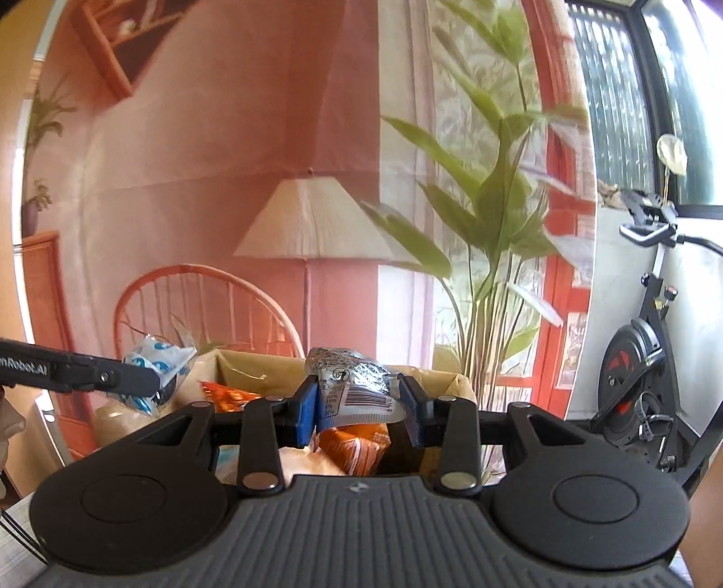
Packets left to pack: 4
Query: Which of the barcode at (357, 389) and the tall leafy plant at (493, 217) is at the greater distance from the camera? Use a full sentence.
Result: Between the barcode at (357, 389) and the tall leafy plant at (493, 217), the greater distance from the camera belongs to the tall leafy plant.
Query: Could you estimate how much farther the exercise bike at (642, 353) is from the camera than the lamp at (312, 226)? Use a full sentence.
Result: The exercise bike at (642, 353) is more remote from the camera than the lamp at (312, 226) by 35.1 cm.
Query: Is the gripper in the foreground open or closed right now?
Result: It is closed around a shiny packet.
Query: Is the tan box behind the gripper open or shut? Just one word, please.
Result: Open
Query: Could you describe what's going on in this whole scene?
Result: A black gripper with blue parts is in the foreground, in front of a tan box with shiny packets in it, and another black arm reaches in from the left. Behind them is a pinkish backdrop picturing a lamp, a chair and a leafy plant. An exercise bike stands near a window on the right.
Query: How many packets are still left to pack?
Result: 4 packets
